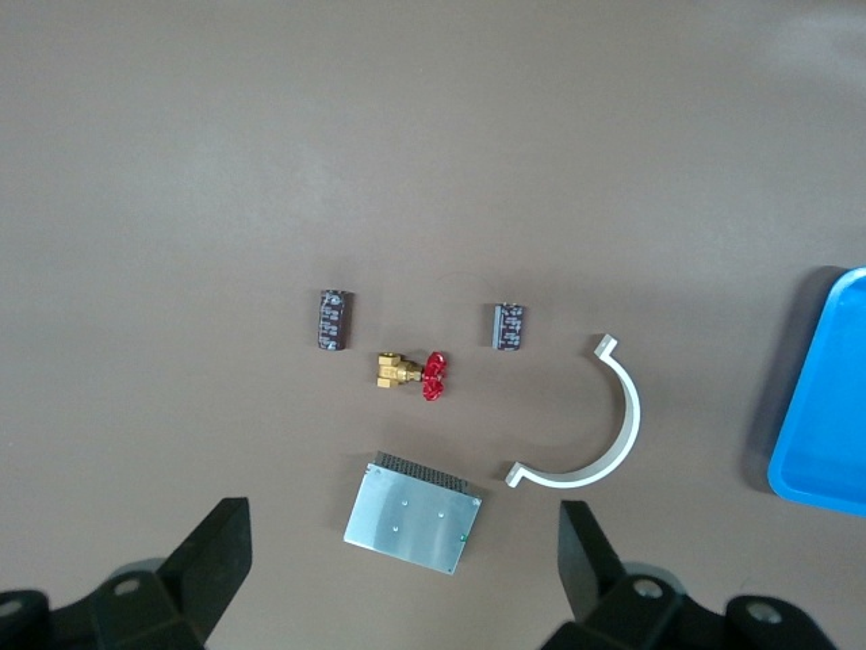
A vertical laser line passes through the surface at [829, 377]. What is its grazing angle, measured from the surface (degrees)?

89

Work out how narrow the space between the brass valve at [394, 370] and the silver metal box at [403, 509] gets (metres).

0.08

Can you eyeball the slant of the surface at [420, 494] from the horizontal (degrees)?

1

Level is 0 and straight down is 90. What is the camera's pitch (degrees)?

81

